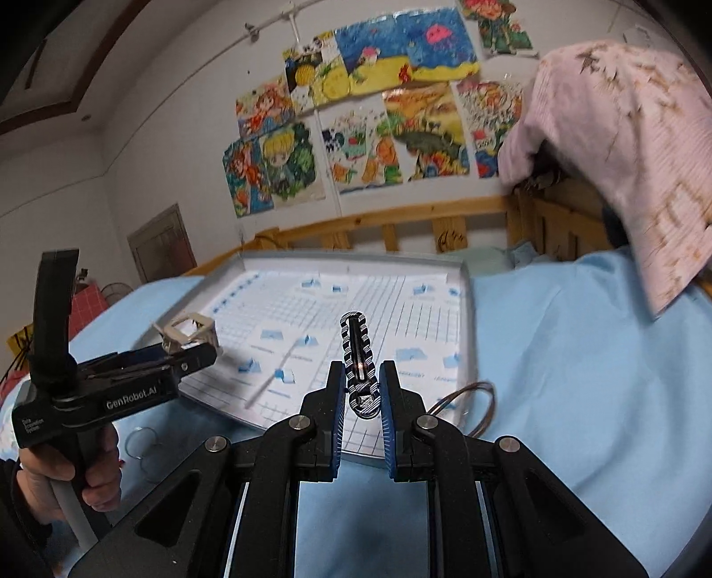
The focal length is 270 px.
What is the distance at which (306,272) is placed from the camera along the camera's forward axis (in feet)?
1.263

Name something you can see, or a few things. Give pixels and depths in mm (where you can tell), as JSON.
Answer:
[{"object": "black-and-white striped hair clip", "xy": [358, 355], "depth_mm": 129}, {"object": "light blue bedsheet", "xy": [579, 355], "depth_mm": 151}, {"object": "beige clip", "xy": [191, 331]}]

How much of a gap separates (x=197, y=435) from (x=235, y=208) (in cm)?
125.1

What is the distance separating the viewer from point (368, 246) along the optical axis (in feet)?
3.478

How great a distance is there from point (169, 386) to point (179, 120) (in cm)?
169.3

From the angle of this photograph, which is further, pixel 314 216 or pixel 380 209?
pixel 314 216

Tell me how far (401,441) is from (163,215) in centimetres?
194.8

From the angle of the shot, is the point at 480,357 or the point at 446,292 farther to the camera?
the point at 446,292

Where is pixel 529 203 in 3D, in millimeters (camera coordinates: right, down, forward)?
(554, -316, 723)

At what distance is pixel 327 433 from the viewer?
7.5 centimetres

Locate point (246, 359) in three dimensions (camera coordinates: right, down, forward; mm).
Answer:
(-115, 60, 262)

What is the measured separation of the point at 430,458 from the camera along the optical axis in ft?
0.216

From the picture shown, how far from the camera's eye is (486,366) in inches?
7.70

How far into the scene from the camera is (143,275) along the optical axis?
1.786m

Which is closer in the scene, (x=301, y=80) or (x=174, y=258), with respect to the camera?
(x=301, y=80)

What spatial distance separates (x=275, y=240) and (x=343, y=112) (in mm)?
610

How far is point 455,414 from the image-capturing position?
166 mm

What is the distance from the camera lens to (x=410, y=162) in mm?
894
